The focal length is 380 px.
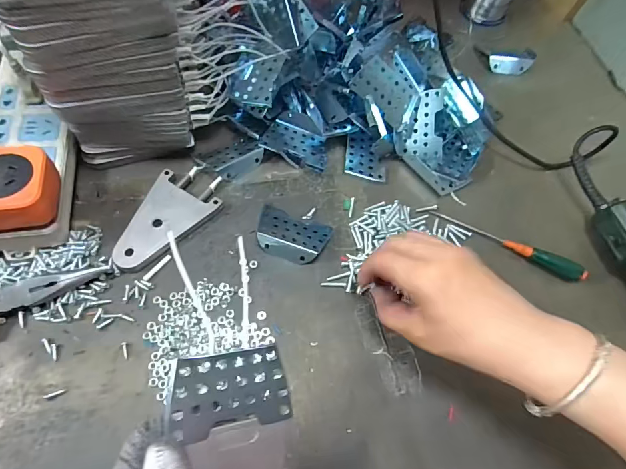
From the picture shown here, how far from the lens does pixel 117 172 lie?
380 mm

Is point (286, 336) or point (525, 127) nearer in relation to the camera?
point (286, 336)

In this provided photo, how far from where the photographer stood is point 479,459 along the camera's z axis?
0.306 meters

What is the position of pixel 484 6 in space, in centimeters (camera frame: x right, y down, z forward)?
(24.2, -32.5, 55.5)

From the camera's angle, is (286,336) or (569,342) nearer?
(569,342)

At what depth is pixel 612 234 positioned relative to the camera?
0.386 meters

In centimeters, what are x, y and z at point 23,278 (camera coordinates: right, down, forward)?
(-24.7, 3.8, 30.8)

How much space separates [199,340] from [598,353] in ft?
0.895

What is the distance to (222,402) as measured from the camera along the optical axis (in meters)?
0.206

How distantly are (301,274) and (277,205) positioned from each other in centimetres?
7.5

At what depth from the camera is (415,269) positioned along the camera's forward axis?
26.3 cm

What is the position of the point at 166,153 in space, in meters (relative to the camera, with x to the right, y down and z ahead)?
(-0.153, -0.084, 0.385)

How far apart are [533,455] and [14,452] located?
0.390m

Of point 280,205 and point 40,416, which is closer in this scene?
point 40,416

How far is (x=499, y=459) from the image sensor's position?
0.307m

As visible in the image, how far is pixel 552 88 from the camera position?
506mm

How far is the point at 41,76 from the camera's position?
271mm

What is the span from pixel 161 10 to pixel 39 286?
0.776ft

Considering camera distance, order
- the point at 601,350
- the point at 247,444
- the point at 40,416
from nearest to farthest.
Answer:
the point at 247,444 < the point at 601,350 < the point at 40,416

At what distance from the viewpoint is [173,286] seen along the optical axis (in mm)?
327

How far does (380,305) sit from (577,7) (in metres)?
0.549

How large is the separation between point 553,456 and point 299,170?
0.328 metres

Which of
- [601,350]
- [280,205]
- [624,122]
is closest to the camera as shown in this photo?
[601,350]
